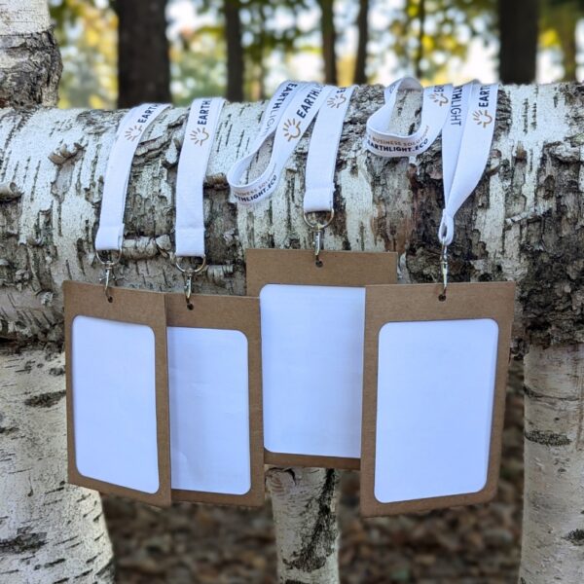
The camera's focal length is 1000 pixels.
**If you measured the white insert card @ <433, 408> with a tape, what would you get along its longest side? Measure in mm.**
134 millimetres

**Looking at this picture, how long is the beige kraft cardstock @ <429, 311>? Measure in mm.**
169 millimetres

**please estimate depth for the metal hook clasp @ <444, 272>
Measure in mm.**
722 millimetres

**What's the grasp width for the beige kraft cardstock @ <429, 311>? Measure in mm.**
104 millimetres

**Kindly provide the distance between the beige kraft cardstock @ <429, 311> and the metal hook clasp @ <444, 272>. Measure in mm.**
32 millimetres

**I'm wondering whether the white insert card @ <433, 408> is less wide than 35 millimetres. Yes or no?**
no

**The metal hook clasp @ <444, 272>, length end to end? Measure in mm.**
41 millimetres

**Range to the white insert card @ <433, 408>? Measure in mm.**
751 millimetres

